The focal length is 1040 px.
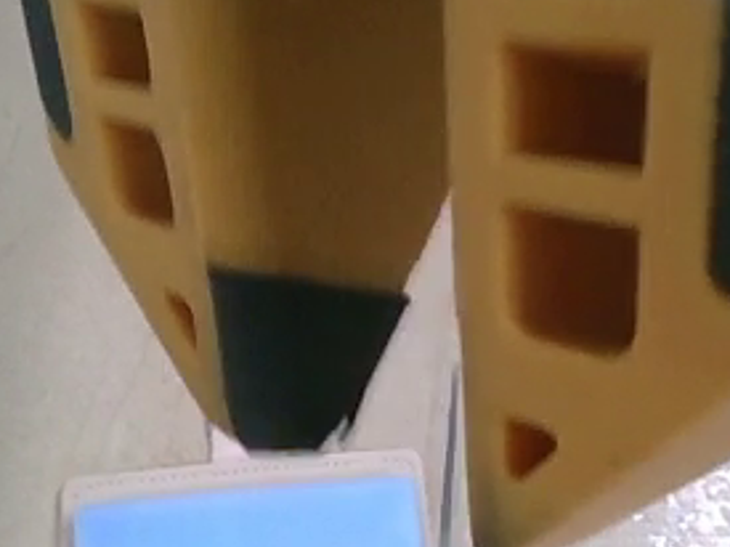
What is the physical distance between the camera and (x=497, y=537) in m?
0.080

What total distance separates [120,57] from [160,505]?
0.225 m

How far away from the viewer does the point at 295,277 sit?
99 millimetres

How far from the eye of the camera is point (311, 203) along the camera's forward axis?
0.325 ft

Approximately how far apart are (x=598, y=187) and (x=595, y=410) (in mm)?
15

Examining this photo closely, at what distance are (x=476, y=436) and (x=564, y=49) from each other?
3.0cm

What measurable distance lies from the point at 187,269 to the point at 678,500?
0.257 m

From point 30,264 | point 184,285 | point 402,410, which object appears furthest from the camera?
point 30,264

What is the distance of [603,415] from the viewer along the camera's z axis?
0.068 metres

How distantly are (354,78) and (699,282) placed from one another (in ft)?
0.162

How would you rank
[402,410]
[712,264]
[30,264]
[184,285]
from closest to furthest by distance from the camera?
[712,264] < [184,285] < [402,410] < [30,264]

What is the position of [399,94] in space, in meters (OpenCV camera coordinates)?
(0.004, -0.018, 0.105)

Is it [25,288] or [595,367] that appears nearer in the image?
[595,367]

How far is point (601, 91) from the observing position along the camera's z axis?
0.070 m

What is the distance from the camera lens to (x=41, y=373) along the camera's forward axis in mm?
326

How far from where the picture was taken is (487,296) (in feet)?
0.238

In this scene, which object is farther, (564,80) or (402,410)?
(402,410)

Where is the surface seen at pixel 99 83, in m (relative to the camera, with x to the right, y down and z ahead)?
(-0.024, -0.017, 0.097)

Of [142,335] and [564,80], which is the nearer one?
[564,80]

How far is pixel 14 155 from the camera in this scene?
36.9cm

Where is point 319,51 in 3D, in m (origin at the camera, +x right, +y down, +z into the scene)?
(-0.004, -0.021, 0.097)

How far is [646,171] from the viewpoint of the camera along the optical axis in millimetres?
60

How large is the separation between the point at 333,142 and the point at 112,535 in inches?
8.89
